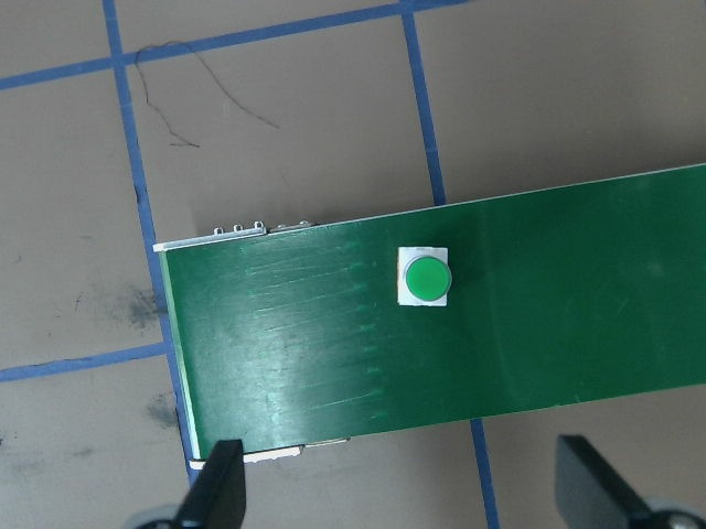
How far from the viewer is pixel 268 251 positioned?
13.91 inches

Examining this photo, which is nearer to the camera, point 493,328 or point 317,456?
point 493,328

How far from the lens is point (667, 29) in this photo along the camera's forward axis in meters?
0.413

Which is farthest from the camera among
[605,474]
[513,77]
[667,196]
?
[513,77]

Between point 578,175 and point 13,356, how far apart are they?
1.630 feet

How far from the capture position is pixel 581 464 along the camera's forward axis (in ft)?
0.419

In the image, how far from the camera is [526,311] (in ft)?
1.149

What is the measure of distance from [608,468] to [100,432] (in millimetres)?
426

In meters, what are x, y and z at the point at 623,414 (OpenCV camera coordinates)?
(0.219, 0.128, 0.422)

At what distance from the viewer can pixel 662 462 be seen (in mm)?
423

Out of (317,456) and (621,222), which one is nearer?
(621,222)

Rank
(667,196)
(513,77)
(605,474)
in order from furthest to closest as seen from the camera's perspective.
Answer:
(513,77)
(667,196)
(605,474)

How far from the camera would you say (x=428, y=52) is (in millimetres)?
417

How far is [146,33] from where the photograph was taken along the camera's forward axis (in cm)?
42.1

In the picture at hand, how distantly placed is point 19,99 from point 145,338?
22.7cm

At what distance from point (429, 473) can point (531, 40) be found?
0.368 metres

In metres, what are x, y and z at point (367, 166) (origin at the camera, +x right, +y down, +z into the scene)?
(0.007, -0.078, 0.421)

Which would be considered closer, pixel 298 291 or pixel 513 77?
pixel 298 291

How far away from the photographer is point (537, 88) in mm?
416

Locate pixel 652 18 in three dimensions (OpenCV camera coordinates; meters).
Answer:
(0.239, -0.199, 0.413)

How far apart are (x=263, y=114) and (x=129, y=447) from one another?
11.93 inches

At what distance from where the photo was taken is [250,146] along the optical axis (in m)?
0.422

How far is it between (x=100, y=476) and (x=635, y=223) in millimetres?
467
